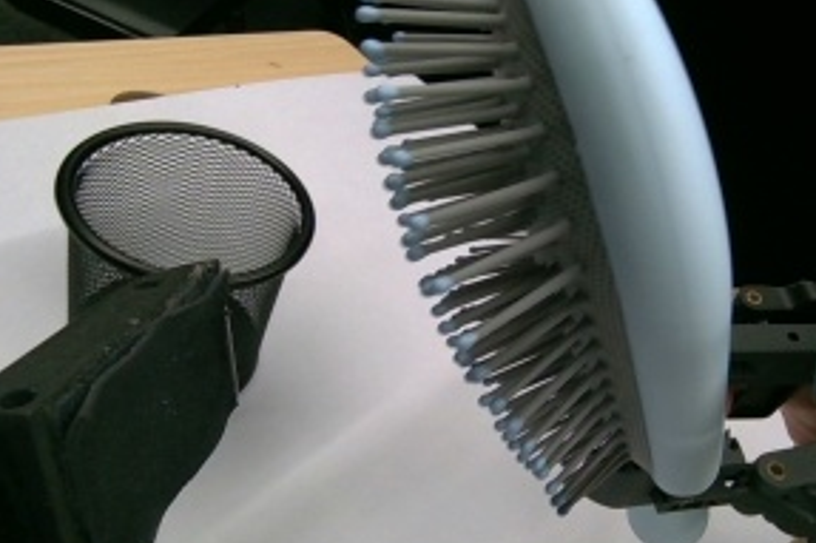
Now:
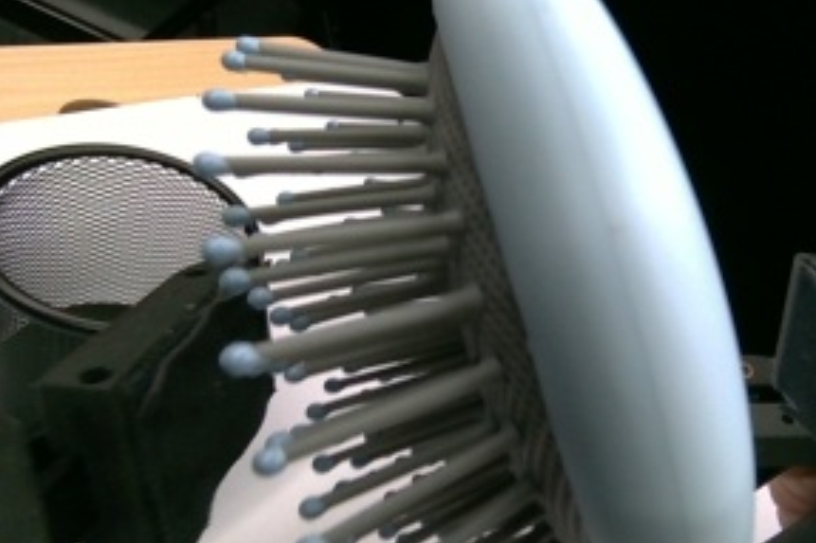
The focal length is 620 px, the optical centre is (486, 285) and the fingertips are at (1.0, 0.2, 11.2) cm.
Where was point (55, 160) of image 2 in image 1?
[129, 136]
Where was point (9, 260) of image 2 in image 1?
[94, 225]
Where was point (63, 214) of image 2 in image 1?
[135, 186]
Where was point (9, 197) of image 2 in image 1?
[91, 168]
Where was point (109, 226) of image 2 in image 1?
[172, 199]
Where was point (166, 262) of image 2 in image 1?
[221, 234]
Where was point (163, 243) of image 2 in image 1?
[219, 217]
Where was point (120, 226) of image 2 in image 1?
[182, 199]
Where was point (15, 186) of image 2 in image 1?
[96, 158]
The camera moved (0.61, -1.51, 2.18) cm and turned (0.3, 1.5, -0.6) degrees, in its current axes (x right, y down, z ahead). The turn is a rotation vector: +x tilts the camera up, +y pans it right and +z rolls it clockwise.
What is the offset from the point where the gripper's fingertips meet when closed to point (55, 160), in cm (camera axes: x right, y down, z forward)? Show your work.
Same point in image 1: (129, 136)
Lens distortion: small
Without the rotation = (129, 136) rotated by (-0.3, -1.5, 0.6) degrees = (109, 133)
Parallax in x = 109 − 55 = 54 px
Pixels from centre = 109 − 486 = -377 px
Depth = (focal length × move right − pixels from centre × move ahead) ÷ parallax = (620 × 0.61 − (-377) × 2.18) ÷ 54 = (378.2 − (-821.86)) ÷ 54 = 1200.06 ÷ 54 = 22.2 cm
Right of the camera ≈ -15.6 cm
Down from the camera ≈ -4.5 cm
Offset = (right, down, depth) − fingertips = (-15.6, -4.5, 22.2) − (1.0, 0.2, 11.2) = (-16.6, -4.7, 11.0) cm
If I closed now, would that point be between the fingertips? no
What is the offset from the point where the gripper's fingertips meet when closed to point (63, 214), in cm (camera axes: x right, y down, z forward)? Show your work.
Same point in image 1: (135, 186)
Lens distortion: small
Without the rotation = (135, 186) rotated by (-0.3, -1.5, 0.6) degrees = (115, 184)
Parallax in x = 115 − 63 = 52 px
Pixels from centre = 115 − 486 = -371 px
Depth = (focal length × move right − pixels from centre × move ahead) ÷ parallax = (620 × 0.61 − (-371) × 2.18) ÷ 52 = (378.2 − (-808.78)) ÷ 52 = 1186.98 ÷ 52 = 22.8 cm
Right of the camera ≈ -15.7 cm
Down from the camera ≈ -2.6 cm
Offset = (right, down, depth) − fingertips = (-15.7, -2.6, 22.8) − (1.0, 0.2, 11.2) = (-16.7, -2.8, 11.6) cm
If I closed now, would that point be between the fingertips? no
